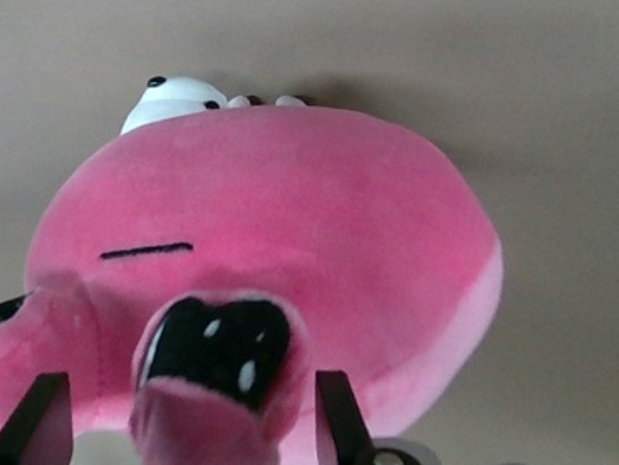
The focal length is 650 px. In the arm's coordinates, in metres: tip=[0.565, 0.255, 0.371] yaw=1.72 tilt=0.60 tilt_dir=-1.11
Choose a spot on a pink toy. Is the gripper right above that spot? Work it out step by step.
Pink toy: at (232, 252)
Where the gripper would land: (196, 393)
Error right in the image ~ -0.015 m (measured in the arm's xy plane; from this camera angle, the point appears right of the landing spot)
Error up in the image ~ 0.019 m
Image right, in the arm's axes = (cos(yaw), sin(yaw)) = (cos(1.72), sin(1.72)) = (-0.149, 0.989)
Image up, in the arm's axes = (-sin(yaw), cos(yaw)) = (-0.989, -0.149)
Move = error right * image right + error up * image up = -0.015 * (-0.149, 0.989) + 0.019 * (-0.989, -0.149) = (-0.017, -0.018) m
Goal = tip + move = (0.565, 0.255) + (-0.017, -0.018) = (0.548, 0.237) m
Length of the move = sqrt((-0.017)**2 + (-0.018)**2) = 0.025 m
Lined up (within 0.02 m)? 0.025 >= 0.02, so no
